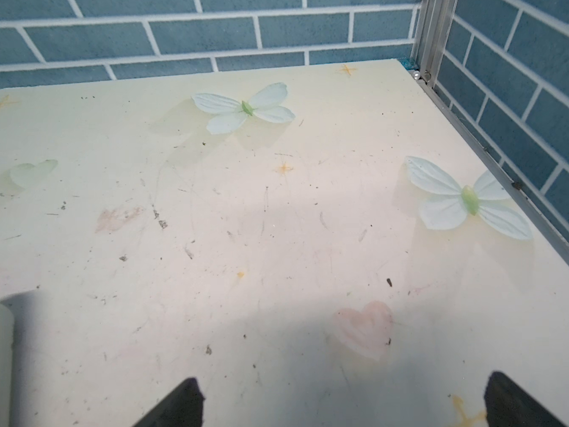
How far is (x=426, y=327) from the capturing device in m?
0.16

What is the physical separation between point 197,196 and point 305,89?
7.40 inches

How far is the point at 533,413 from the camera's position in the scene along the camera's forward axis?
0.06 meters

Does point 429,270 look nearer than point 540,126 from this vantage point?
Yes

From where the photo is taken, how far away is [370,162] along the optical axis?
256mm

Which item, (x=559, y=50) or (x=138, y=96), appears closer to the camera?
(x=559, y=50)

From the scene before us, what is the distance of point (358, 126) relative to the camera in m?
0.29

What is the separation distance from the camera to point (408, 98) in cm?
32.1

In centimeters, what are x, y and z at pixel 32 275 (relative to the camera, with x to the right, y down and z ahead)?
(-15.7, 3.8, 21.7)

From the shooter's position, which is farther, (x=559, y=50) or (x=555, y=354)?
(x=559, y=50)

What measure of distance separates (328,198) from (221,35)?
0.28 m

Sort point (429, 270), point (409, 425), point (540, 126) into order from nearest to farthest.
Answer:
point (409, 425)
point (429, 270)
point (540, 126)

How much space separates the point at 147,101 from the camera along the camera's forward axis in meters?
0.35

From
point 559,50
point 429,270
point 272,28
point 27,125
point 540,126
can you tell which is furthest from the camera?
point 272,28

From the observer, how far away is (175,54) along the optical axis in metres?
0.41

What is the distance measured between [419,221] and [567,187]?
0.514ft

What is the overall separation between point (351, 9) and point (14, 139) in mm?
388

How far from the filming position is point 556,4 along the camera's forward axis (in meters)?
0.21

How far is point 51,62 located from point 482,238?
1.662 feet

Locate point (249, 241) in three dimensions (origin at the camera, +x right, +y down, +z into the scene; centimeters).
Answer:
(-2.2, 1.9, 21.4)

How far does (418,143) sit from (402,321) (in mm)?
177

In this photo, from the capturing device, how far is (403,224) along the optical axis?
207 millimetres

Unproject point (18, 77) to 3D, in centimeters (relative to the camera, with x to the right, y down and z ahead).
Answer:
(-30.8, -15.1, 41.9)
